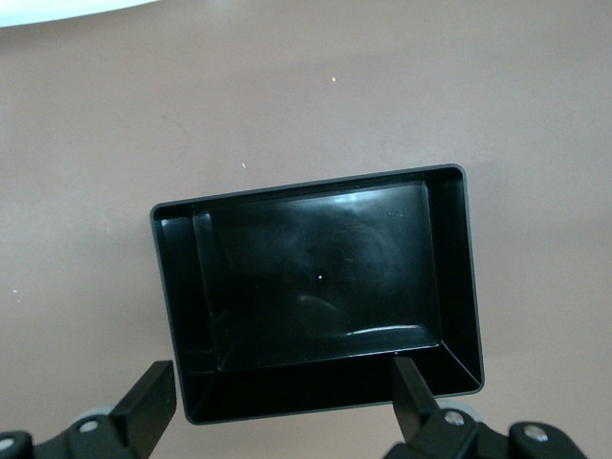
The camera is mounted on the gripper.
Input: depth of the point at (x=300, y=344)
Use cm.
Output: 47.5
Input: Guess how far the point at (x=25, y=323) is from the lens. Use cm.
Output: 49.4
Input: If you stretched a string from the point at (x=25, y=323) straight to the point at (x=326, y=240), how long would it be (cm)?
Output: 42.1
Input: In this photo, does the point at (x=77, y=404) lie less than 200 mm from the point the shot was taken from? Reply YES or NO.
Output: NO
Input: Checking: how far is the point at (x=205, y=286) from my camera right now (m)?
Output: 0.472
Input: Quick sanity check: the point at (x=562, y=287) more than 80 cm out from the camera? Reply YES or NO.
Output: NO
